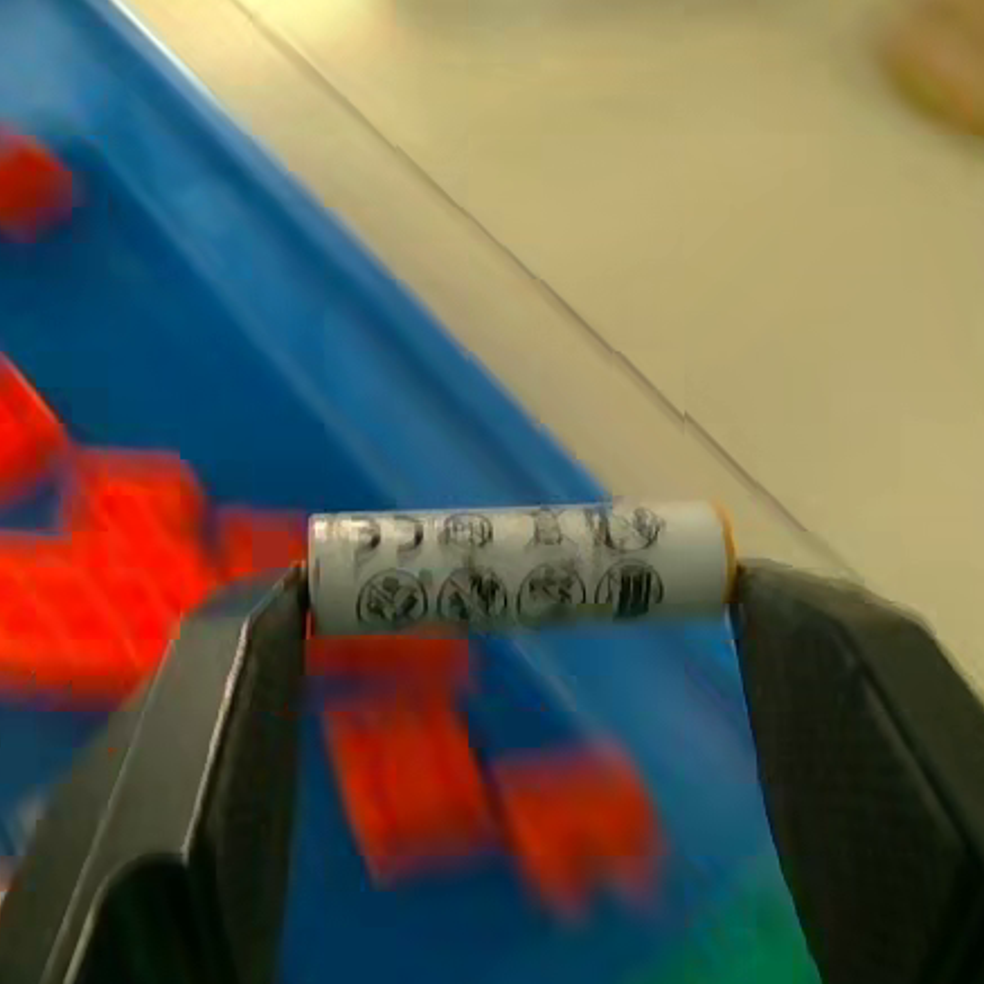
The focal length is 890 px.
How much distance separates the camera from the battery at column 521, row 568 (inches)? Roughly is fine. 4 in
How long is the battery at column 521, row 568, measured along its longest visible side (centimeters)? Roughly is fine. 5 cm
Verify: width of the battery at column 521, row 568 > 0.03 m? no
